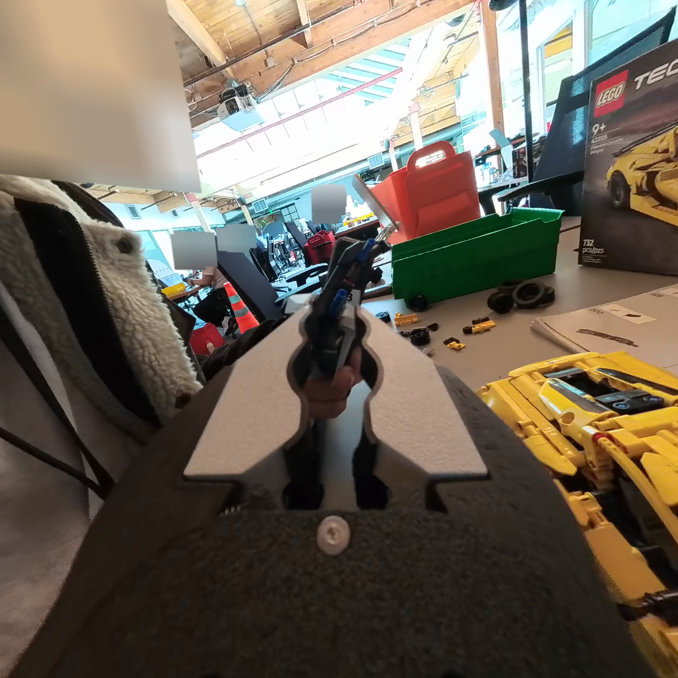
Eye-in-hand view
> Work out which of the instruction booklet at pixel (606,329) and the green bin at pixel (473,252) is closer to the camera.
the instruction booklet
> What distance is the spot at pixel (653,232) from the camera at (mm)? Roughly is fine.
380 mm
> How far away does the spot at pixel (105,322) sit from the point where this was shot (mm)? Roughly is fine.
216 mm
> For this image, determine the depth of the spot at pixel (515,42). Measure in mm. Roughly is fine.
4173 mm
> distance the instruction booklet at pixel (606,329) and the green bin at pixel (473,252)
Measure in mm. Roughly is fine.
241 mm
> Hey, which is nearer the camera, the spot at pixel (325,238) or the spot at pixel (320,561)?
the spot at pixel (320,561)
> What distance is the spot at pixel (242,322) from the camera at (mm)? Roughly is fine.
2317 mm
